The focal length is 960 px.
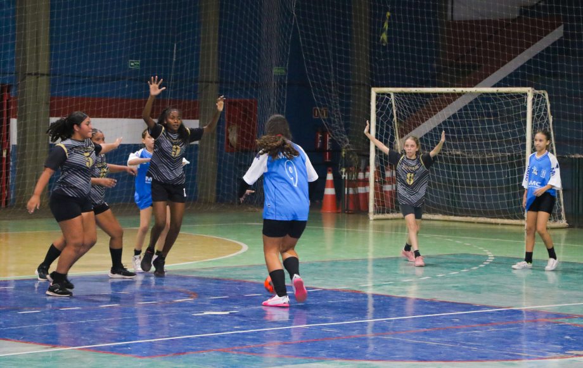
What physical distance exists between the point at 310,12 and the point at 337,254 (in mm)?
12868

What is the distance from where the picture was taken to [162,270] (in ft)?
38.5

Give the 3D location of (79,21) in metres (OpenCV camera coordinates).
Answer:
(-5.12, -3.93, 23.19)

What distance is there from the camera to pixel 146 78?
80.4 feet

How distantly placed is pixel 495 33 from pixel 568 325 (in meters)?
18.0

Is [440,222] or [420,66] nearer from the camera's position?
[440,222]

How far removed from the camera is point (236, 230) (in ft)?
60.5

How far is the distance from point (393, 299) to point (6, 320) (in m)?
3.90

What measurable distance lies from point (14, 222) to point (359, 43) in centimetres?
1064

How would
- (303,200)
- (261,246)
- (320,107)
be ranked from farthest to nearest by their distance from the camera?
(320,107)
(261,246)
(303,200)

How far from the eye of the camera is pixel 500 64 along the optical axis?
975 inches

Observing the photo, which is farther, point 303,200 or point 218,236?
point 218,236

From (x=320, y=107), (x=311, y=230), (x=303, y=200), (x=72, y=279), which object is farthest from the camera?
(x=320, y=107)

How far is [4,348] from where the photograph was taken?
7.29 metres

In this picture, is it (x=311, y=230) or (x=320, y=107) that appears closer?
(x=311, y=230)

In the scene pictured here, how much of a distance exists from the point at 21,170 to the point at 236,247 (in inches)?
350

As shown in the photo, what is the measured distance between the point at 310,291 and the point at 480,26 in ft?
55.4

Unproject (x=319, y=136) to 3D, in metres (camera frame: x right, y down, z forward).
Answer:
(0.78, -1.31, 26.53)

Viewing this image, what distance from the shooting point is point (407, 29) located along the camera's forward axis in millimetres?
26453

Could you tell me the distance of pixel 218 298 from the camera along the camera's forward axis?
9961mm

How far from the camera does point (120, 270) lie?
11.5 meters

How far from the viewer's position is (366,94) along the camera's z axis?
84.1ft

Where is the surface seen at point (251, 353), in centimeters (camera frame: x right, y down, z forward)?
(-30, 127, 717)
